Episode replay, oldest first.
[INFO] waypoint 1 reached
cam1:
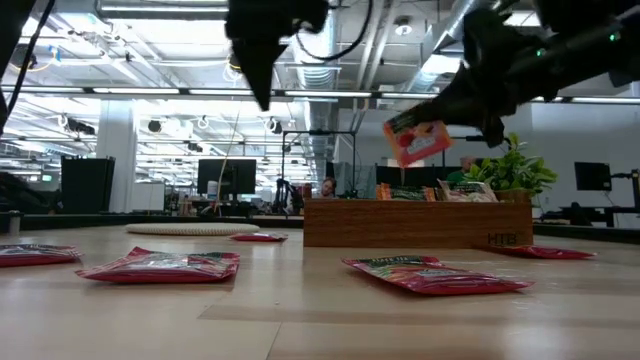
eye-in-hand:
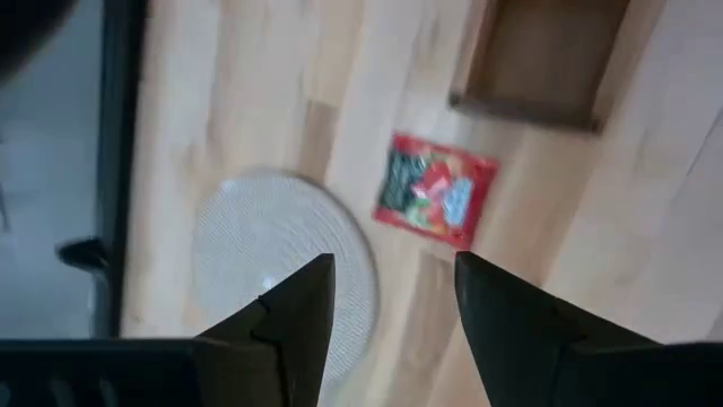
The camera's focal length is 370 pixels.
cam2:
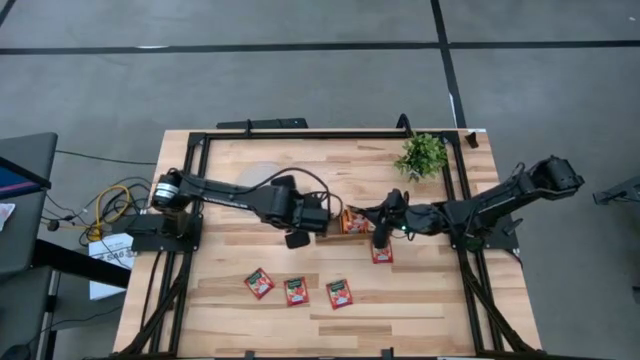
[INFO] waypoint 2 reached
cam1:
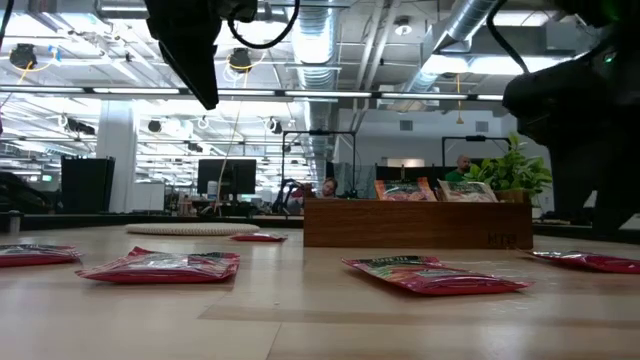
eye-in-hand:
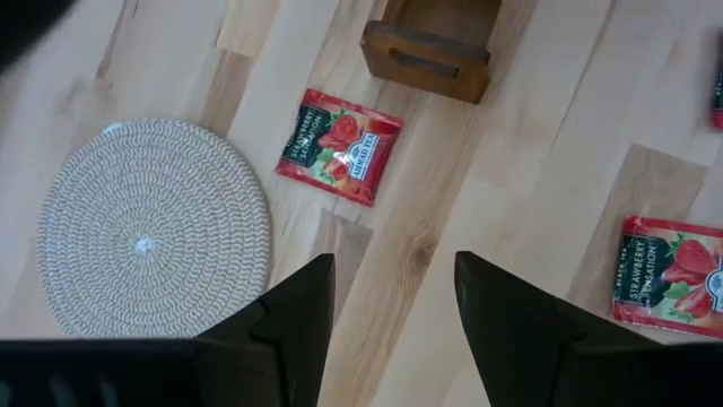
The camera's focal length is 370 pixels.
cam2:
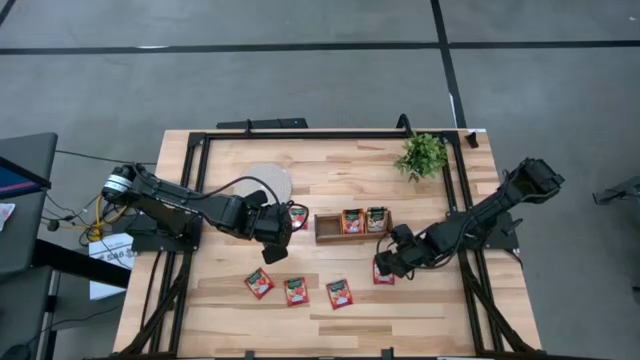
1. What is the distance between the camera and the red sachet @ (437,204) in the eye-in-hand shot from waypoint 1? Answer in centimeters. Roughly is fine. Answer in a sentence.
The z-distance from the camera to the red sachet @ (437,204) in the eye-in-hand shot from waypoint 1 is 26 cm.
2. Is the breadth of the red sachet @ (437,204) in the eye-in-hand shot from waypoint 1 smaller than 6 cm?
no
